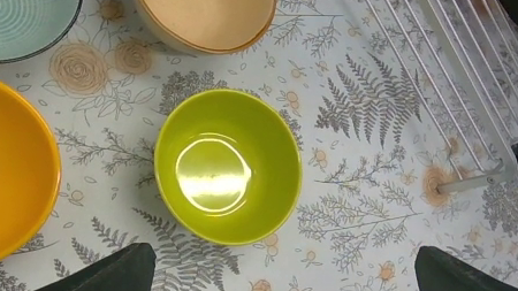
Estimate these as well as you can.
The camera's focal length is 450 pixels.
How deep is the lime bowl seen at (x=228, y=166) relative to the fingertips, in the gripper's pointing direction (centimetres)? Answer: ~17.4 cm.
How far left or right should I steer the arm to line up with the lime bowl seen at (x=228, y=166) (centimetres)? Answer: 4.8 cm left.
